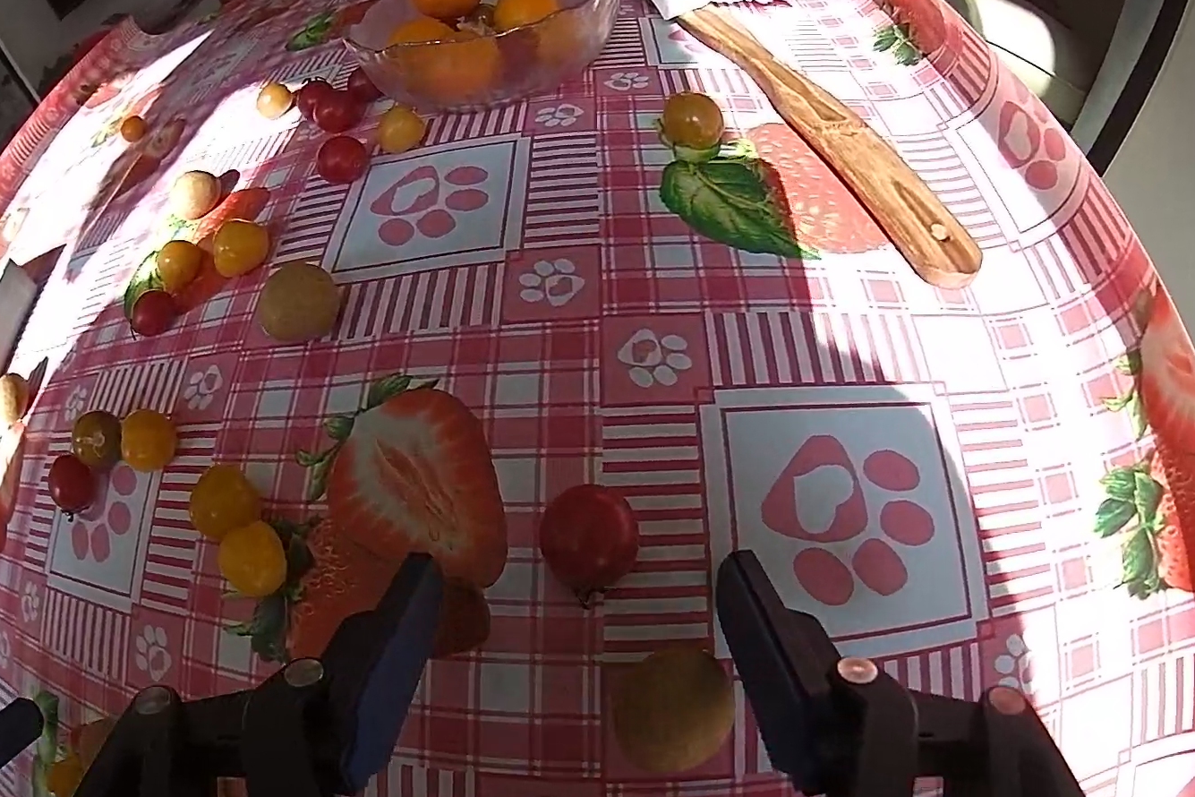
Which is nearer to bumping into the bottom border of the picture: the red tomato at pixel (x=590, y=536) or the brown fruit at pixel (x=673, y=709)?
The brown fruit

In OpenGL-style texture coordinates with v = 0 at the bottom of the image, which has the greater v, the brown fruit at pixel (x=673, y=709) or the red tomato at pixel (x=590, y=536)?
The red tomato

